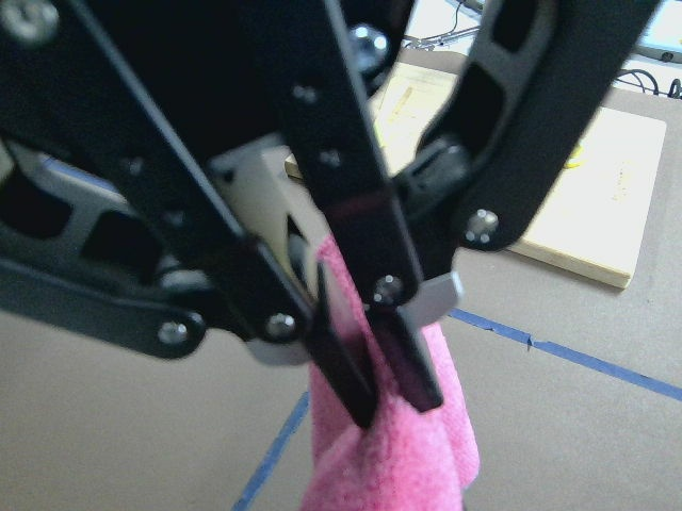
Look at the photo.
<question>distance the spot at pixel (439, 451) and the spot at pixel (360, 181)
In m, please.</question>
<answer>0.08</answer>
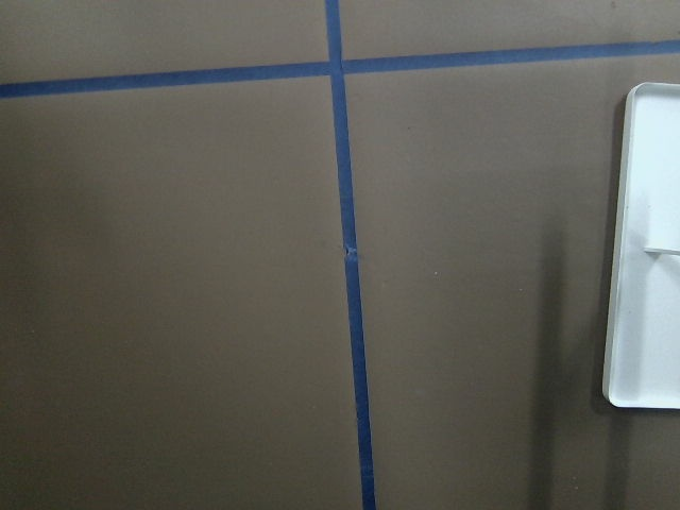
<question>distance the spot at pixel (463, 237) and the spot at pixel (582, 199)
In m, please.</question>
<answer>0.09</answer>
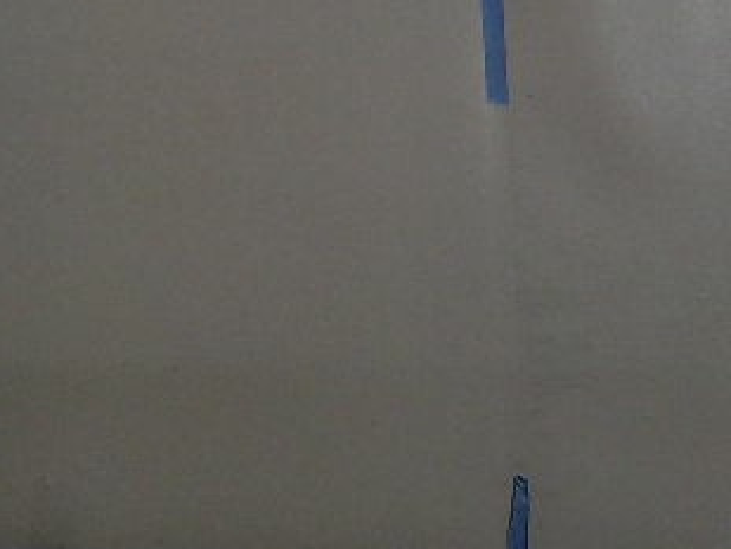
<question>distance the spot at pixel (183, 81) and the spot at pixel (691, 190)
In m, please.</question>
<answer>0.23</answer>
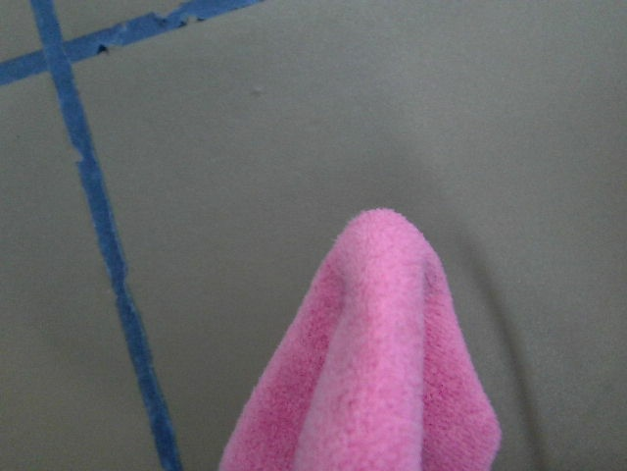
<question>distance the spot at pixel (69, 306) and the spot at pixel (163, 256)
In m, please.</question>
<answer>0.05</answer>
